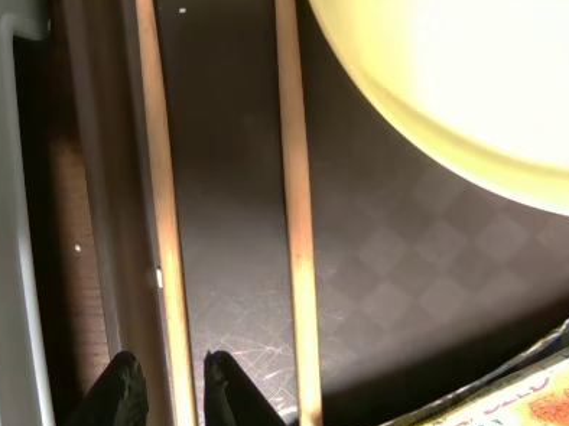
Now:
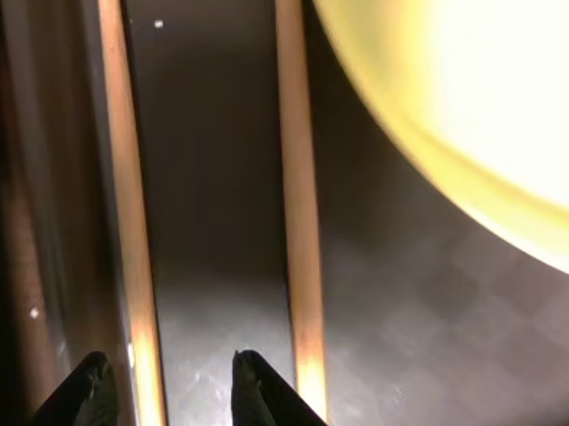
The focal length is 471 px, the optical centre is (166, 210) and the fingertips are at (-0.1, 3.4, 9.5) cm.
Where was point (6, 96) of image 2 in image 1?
[63, 68]
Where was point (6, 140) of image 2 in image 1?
[59, 105]
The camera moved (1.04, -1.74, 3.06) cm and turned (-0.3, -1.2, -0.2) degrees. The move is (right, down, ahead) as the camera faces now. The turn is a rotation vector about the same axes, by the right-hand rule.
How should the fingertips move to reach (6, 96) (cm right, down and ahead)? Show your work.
In image 1: (63, 68)
Lens distortion: small
Without the rotation = (63, 68) rotated by (0.3, 1.2, 0.2) degrees = (74, 66)
Disparity in x = 74 - 6 = 68 px
Pixels from centre = 74 - 166 = -92 px
Depth = (focal length * move right - pixels from centre * move ahead) / disparity = (471 * 1.04 - (-92) * 3.06) / 68 = (489.84 - (-281.52)) / 68 = 771.36 / 68 = 11.3 cm
Right of the camera = (x - centre x) * depth / focal length = (6 - 166) * 11.3 / 471 = -3.8 cm
Down from the camera = (y - centre y) * depth / focal length = (96 - 210) * 11.3 / 471 = -2.7 cm
Offset = (right, down, depth) - fingertips = (-3.8, -2.7, 11.3) - (-0.1, 3.4, 9.5) = (-3.7, -6.1, 1.8) cm
Between the fingers? no
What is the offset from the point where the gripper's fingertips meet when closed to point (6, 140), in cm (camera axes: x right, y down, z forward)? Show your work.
In image 1: (59, 105)
Lens distortion: small
Without the rotation = (59, 105) rotated by (0.3, 1.2, 0.2) degrees = (70, 103)
Disparity in x = 70 - 6 = 64 px
Pixels from centre = 70 - 166 = -96 px
Depth = (focal length * move right - pixels from centre * move ahead) / disparity = (471 * 1.04 - (-96) * 3.06) / 64 = (489.84 - (-293.76)) / 64 = 783.6 / 64 = 12.2 cm
Right of the camera = (x - centre x) * depth / focal length = (6 - 166) * 12.2 / 471 = -4.1 cm
Down from the camera = (y - centre y) * depth / focal length = (140 - 210) * 12.2 / 471 = -1.8 cm
Offset = (right, down, depth) - fingertips = (-4.1, -1.8, 12.2) - (-0.1, 3.4, 9.5) = (-4.0, -5.2, 2.7) cm
Between the fingers? no
